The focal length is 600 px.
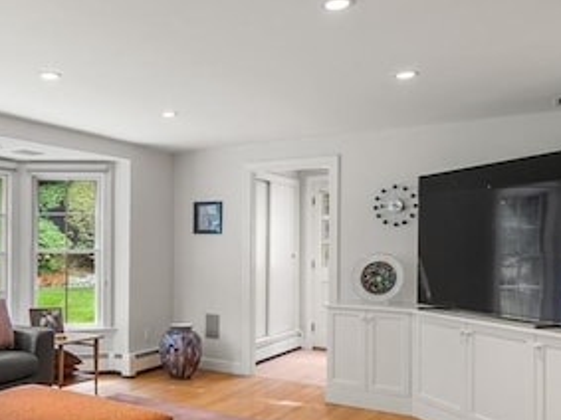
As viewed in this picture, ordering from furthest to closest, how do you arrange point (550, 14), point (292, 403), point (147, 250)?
point (147, 250) → point (292, 403) → point (550, 14)

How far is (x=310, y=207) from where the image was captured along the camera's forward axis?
25.1 ft

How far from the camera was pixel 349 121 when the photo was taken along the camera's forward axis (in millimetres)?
4972

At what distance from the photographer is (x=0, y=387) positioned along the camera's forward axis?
12.6 feet

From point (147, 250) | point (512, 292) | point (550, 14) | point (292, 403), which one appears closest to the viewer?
point (550, 14)

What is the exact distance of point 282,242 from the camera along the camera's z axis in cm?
709

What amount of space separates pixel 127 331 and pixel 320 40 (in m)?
3.65

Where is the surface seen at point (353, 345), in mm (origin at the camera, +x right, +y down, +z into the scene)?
(562, 1119, 5093)

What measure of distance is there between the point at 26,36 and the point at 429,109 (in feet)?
9.70

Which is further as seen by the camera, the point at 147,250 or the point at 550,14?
the point at 147,250

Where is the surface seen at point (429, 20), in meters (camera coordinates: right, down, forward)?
(0.60, -0.81, 2.85)

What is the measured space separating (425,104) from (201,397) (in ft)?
9.32

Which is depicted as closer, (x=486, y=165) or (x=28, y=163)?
(x=486, y=165)

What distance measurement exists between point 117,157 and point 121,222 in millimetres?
660

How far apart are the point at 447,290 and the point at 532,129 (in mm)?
1301

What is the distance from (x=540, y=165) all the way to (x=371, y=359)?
1914 mm

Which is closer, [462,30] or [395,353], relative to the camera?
[462,30]

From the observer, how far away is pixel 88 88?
3578mm

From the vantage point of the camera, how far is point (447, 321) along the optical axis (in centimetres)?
456

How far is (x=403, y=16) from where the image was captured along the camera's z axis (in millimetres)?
2771

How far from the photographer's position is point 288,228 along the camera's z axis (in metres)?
7.27

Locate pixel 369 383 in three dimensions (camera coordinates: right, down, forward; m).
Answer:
(0.68, 1.40, 5.02)

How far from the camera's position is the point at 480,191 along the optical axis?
4.54 metres
